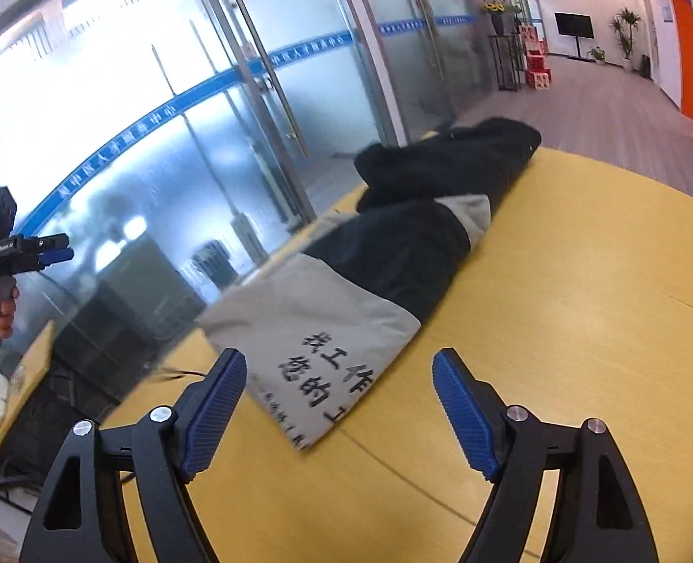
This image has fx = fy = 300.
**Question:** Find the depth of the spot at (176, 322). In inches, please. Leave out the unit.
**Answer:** 68.3

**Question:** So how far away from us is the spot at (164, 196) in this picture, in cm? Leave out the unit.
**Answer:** 145.4

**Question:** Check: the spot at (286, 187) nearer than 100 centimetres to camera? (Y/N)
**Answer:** N.

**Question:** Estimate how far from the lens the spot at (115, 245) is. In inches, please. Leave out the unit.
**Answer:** 52.0

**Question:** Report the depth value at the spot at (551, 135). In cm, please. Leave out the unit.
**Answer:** 230.9

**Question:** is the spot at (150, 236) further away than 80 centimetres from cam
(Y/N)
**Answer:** Y.

